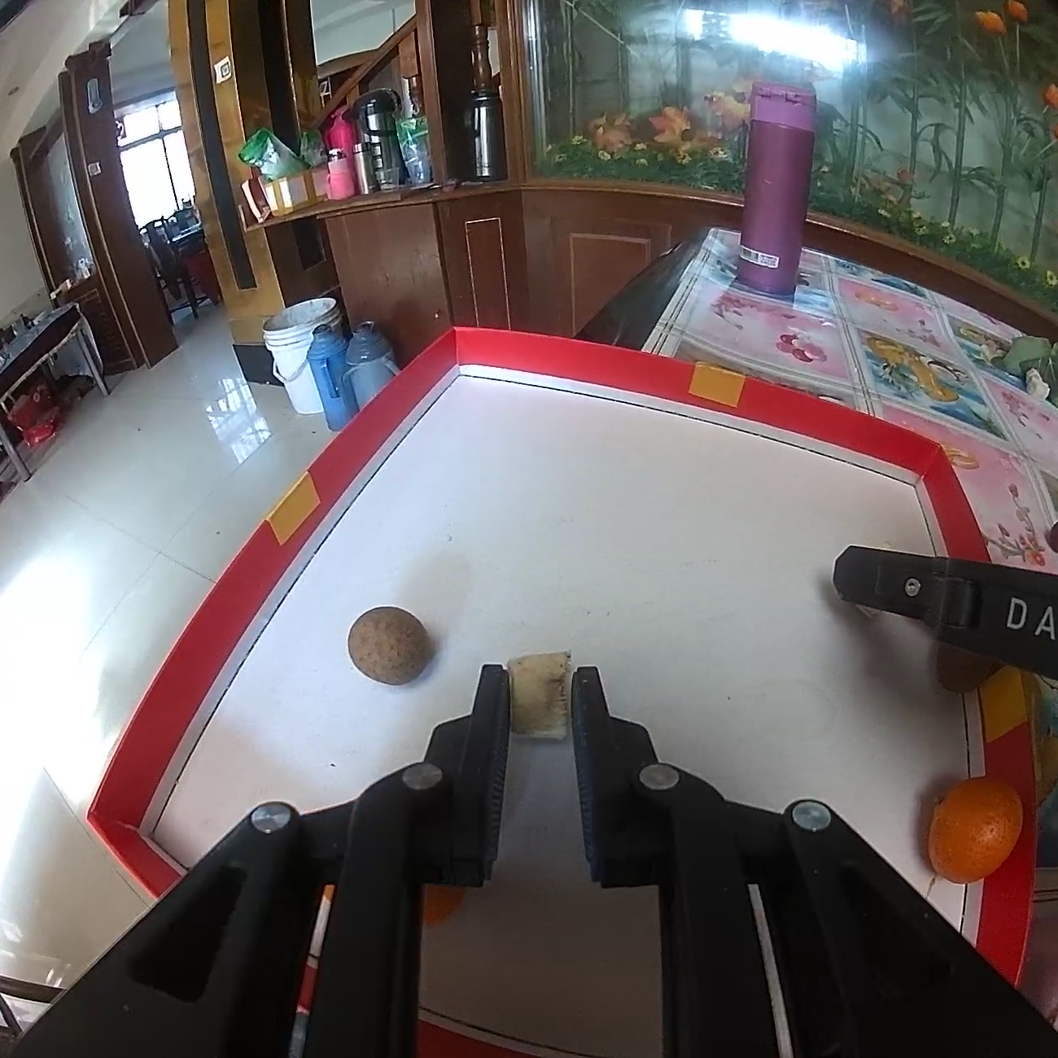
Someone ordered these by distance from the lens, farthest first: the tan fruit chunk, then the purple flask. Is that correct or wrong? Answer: wrong
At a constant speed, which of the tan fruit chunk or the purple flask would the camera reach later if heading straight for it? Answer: the purple flask
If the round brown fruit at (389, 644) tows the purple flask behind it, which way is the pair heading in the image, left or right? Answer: left
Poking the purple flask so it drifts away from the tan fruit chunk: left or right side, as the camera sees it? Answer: left
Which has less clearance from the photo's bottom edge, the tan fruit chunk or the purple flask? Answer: the tan fruit chunk
